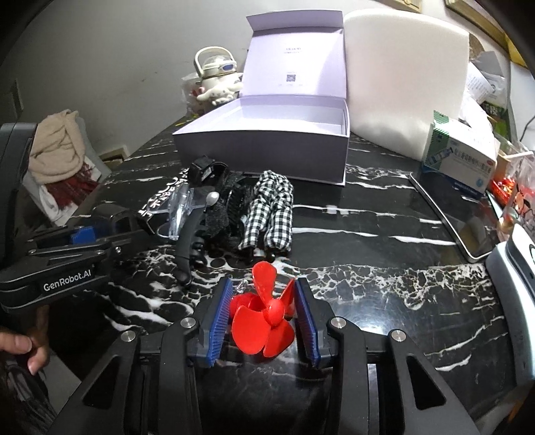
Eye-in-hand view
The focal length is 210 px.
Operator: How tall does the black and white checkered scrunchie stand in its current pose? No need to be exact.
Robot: 30 mm
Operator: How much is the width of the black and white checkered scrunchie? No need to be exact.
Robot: 34 mm
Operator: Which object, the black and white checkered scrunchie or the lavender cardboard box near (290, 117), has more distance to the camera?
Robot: the lavender cardboard box
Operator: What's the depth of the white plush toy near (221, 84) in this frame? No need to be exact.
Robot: 352 mm
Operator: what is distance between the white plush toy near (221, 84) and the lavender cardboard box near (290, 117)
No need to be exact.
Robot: 164 mm
